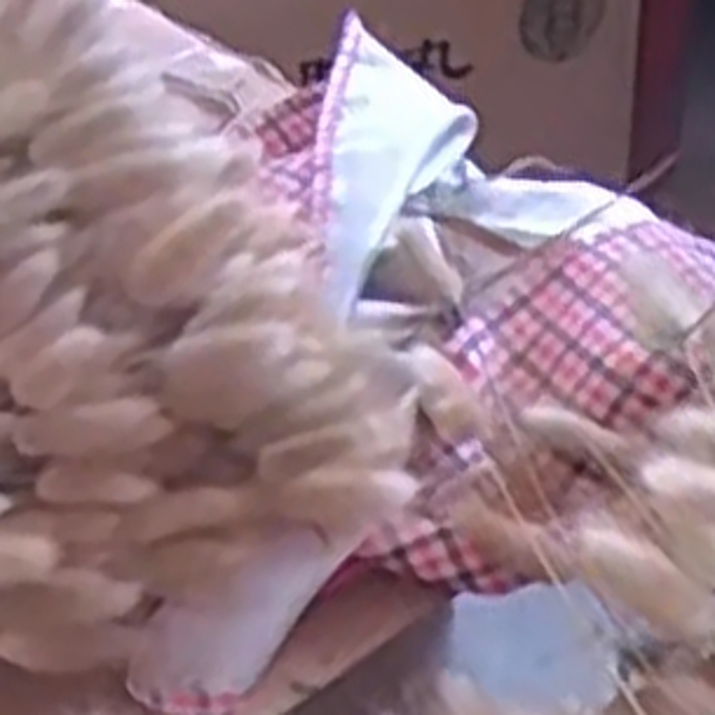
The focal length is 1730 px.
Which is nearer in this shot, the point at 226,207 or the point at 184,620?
the point at 226,207

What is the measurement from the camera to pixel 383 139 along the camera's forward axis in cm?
69.8

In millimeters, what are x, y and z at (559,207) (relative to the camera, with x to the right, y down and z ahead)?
(80, -60, 685)

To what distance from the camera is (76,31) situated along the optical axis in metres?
0.522

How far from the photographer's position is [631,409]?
594mm

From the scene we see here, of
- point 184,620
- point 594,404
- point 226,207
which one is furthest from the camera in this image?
point 594,404

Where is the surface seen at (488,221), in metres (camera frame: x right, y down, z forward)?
(0.052, -0.054, 0.684)

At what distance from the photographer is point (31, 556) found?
0.496 metres

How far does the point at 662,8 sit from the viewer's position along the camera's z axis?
150.8 centimetres

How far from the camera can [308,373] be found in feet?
1.762

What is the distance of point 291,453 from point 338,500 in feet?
0.085

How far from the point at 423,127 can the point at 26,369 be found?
26.1cm

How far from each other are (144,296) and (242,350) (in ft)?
0.118

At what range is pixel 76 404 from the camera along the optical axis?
20.05 inches

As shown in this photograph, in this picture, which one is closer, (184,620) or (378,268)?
(184,620)

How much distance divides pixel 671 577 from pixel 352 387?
0.415ft

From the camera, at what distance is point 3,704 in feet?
1.807

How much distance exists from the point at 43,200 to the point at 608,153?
1.131 meters

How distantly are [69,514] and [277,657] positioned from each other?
0.302 ft

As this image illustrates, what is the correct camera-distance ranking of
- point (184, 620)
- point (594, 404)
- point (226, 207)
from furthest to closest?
point (594, 404)
point (184, 620)
point (226, 207)

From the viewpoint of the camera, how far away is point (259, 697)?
1.846ft

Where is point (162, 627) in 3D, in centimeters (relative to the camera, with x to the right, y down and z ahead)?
(-6.2, 8.5, 55.8)

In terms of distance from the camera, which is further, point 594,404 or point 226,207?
point 594,404
